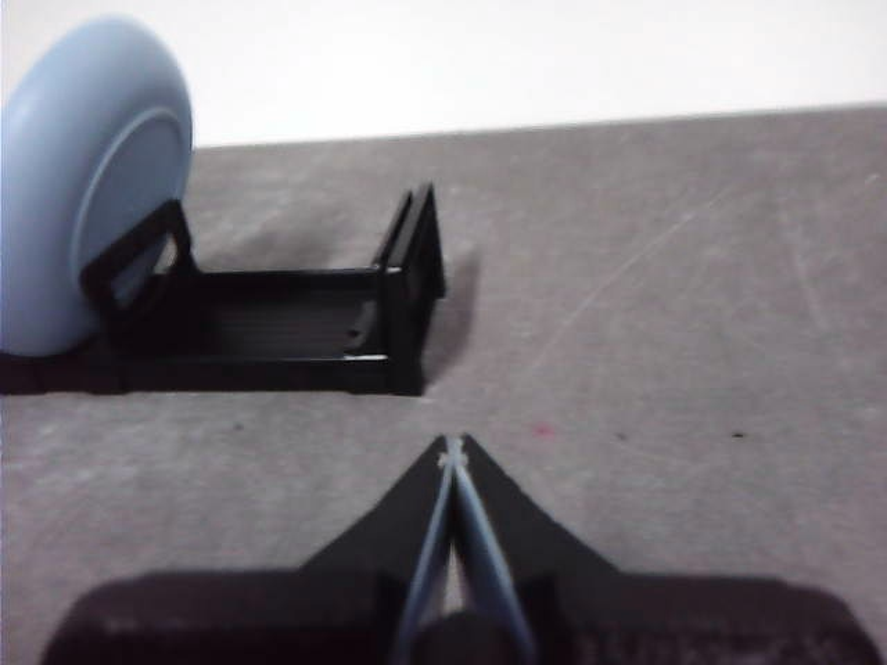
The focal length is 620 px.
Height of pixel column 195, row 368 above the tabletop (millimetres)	16
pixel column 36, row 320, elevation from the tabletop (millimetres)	66
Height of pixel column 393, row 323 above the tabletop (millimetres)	46
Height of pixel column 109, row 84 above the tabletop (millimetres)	164
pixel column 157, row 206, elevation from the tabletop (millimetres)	80
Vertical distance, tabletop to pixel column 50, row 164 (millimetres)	141
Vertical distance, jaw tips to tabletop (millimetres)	119
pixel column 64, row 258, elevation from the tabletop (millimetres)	94
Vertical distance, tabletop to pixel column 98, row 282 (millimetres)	70
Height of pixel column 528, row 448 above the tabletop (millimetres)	0
